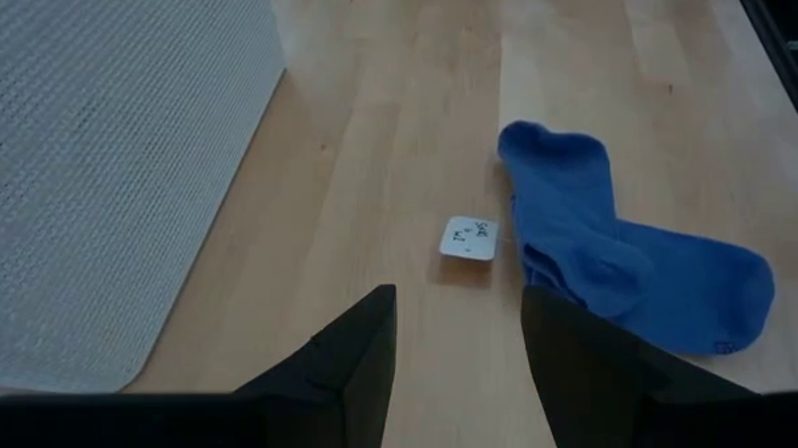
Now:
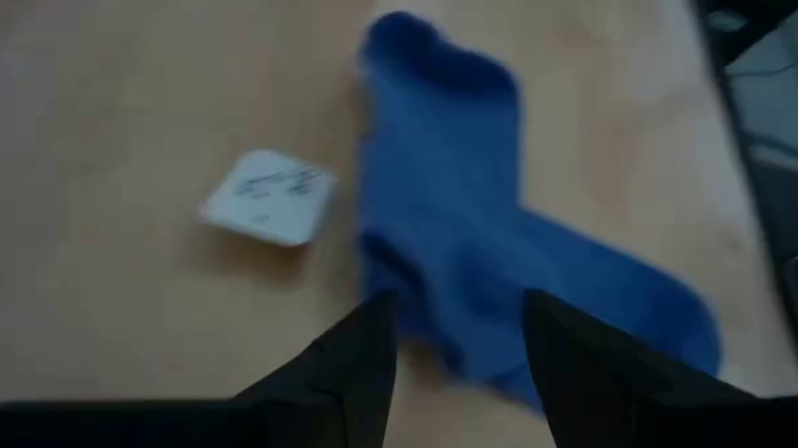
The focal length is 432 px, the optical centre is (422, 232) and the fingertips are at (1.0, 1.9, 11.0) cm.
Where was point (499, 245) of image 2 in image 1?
[605, 244]
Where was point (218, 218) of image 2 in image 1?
[447, 253]
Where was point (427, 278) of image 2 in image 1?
[560, 267]
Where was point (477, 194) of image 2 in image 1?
[586, 217]
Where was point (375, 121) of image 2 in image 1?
[515, 187]
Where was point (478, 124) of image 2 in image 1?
[580, 175]
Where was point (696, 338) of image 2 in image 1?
[755, 283]
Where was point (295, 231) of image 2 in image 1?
[486, 253]
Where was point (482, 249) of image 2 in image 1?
[594, 249]
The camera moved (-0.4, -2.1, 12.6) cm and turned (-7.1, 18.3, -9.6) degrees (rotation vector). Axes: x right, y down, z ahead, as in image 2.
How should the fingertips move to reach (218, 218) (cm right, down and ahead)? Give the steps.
Match in image 1: (447, 253)
Lens distortion: small
With the camera's turn undone = (447, 253) rotated by (7.1, -18.3, 9.6) degrees = (307, 191)
Parallax in x = 307 - 218 = 89 px
Pixels from centre = 307 - 422 = -115 px
Depth = (focal length × move right - pixels from centre × move ahead) / parallax = (432 × (-0.4) - (-115) × 12.6) / 89 = (-172.8 - (-1449)) / 89 = 1276.2 / 89 = 14.3 cm
Right of the camera = (x - centre x) × depth / focal length = (218 - 422) × 14.3 / 432 = -6.8 cm
Down from the camera = (y - centre y) × depth / focal length = (218 - 232) × 14.3 / 432 = -0.5 cm
From the fingertips = (right, down, depth) - fingertips = (-6.8, -0.5, 14.3) - (1.0, 1.9, 11.0) = (-7.8, -2.4, 3.3) cm
Between the fingers? no
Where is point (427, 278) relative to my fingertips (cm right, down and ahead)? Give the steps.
Match in image 1: (560, 267)
Lens distortion: small
With the camera's turn undone = (560, 267) rotated by (7.1, -18.3, 9.6) degrees = (415, 223)
Parallax in y = 223 - 278 = -55 px
Pixels from centre = 223 - 232 = -9 px
Depth = (focal length × move down - pixels from centre × move ahead) / parallax = (432 × (-2.1) - (-9) × 12.6) / (-55) = (-907.2 - (-113.4)) / (-55) = -793.8 / (-55) = 14.4 cm
Right of the camera = (x - centre x) × depth / focal length = (427 - 422) × 14.4 / 432 = 0.2 cm
Down from the camera = (y - centre y) × depth / focal length = (278 - 232) × 14.4 / 432 = 1.5 cm
From the fingertips = (right, down, depth) - fingertips = (0.2, 1.5, 14.4) - (1.0, 1.9, 11.0) = (-0.8, -0.4, 3.4) cm
Between the fingers? no
